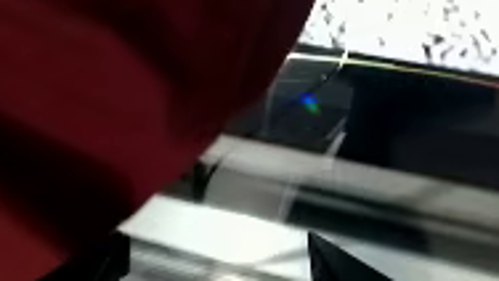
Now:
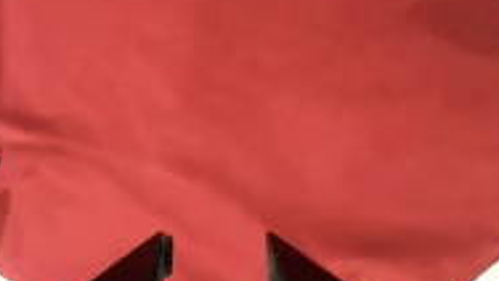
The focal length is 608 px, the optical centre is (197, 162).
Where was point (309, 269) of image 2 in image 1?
on the gripper
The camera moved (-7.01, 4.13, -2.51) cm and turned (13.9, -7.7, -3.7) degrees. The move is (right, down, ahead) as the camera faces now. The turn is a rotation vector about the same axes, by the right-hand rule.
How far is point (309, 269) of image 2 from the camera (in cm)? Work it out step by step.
In image 1: it moves with the camera, so can't triangulate
Depth by eye ≈ 13.9 cm
